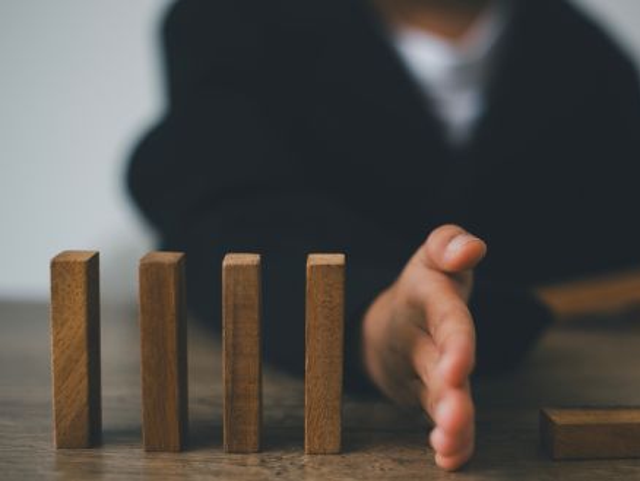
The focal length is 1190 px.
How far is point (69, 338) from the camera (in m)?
0.449
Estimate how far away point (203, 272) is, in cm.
62.1
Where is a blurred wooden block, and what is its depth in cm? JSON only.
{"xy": [76, 350], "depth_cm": 45.0}
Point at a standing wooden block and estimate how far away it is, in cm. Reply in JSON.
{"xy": [162, 350], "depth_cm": 45.2}
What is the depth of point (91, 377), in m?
0.456
